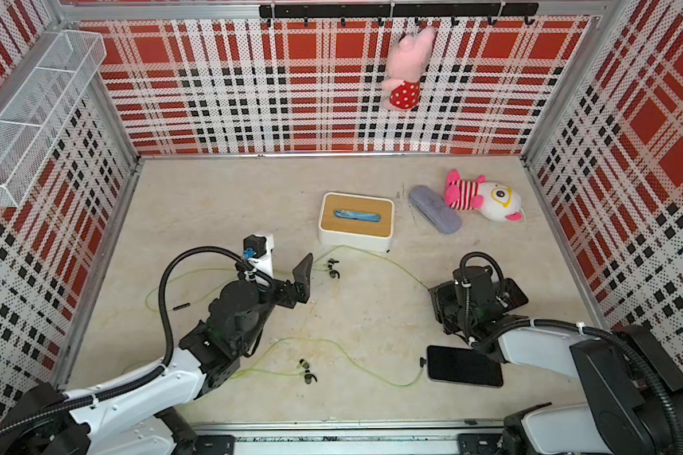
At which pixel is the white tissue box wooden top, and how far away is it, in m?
(346, 220), 1.063 m
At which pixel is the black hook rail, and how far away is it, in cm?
(491, 10), 89.5 cm
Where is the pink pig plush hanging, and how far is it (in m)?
(406, 58), 0.933 m
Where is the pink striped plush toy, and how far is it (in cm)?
(497, 201), 102.5 cm
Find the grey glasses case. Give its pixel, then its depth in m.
(429, 203), 1.086 m
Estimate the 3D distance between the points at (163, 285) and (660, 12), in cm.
104.0
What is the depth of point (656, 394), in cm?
41.7
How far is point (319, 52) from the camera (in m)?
1.030
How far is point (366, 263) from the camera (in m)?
1.011
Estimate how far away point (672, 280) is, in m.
0.784
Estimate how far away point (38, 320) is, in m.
0.861
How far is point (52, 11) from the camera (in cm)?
89.3
